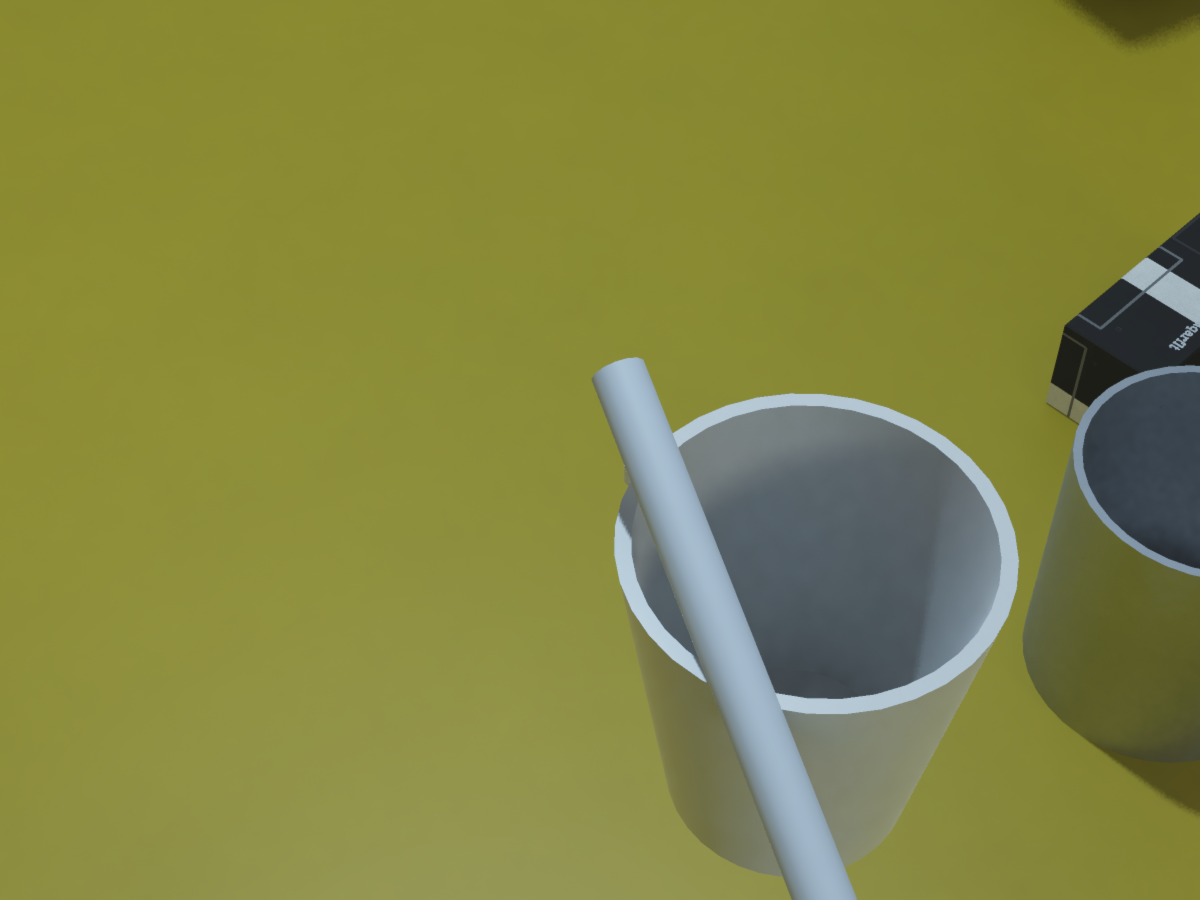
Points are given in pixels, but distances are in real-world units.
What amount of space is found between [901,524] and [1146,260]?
0.449 meters

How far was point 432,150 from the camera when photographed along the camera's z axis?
2.984 feet

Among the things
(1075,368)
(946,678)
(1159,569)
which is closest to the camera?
(946,678)

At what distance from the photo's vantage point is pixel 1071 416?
2.625ft

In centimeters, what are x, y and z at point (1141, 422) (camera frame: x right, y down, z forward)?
(18.8, -1.0, 69.1)

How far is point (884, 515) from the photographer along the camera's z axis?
0.386 m

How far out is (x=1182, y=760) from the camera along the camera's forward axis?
2.289 ft

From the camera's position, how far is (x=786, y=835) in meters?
0.322

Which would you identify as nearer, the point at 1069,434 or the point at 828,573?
the point at 828,573

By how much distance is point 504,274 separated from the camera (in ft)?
2.813

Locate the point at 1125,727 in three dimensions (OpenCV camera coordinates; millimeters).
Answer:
(182, 96, 689)

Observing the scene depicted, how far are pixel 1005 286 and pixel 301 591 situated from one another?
0.327m

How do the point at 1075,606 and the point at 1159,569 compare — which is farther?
the point at 1075,606

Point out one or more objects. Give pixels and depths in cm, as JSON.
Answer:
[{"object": "cup", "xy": [827, 606], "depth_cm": 40.8}]

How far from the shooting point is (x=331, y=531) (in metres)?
0.767

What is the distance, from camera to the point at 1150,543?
74.6cm

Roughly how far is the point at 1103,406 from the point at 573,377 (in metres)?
0.235

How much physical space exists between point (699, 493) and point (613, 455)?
0.411 m
